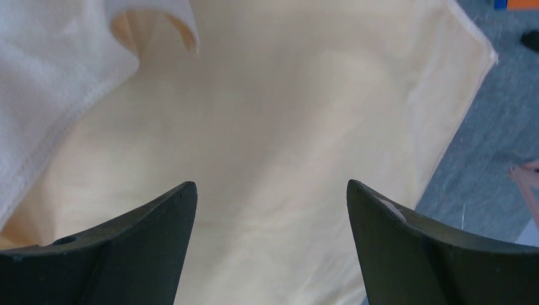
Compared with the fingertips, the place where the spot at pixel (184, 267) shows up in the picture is lower.
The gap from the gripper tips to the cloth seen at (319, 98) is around 9.9 centimeters.
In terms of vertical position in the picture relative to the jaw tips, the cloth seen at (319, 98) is further up.
